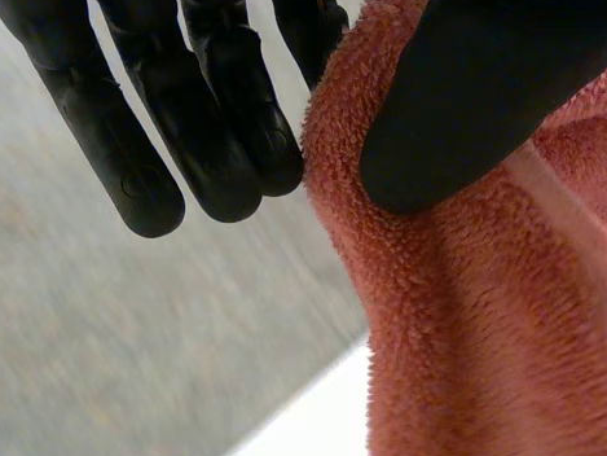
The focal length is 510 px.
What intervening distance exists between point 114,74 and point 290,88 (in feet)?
0.76

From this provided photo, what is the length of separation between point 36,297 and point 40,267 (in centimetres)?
3.6

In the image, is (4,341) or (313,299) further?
(313,299)

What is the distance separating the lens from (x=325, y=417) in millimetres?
603

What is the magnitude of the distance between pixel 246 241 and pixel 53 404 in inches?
12.18

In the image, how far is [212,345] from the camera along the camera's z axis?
66.5cm

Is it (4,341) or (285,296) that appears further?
(285,296)

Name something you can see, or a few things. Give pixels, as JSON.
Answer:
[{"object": "towel", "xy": [492, 338]}]

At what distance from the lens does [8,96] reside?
593mm

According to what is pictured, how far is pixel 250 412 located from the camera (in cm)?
67.9

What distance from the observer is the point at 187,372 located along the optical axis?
0.65m

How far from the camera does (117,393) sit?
62.6 centimetres

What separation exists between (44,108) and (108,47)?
0.11m

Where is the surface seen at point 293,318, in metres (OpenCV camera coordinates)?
(-0.015, 0.124, 0.700)

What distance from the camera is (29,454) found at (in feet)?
1.95

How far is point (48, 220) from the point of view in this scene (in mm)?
604

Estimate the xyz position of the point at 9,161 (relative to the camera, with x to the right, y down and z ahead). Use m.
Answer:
(-0.351, -0.080, 0.592)
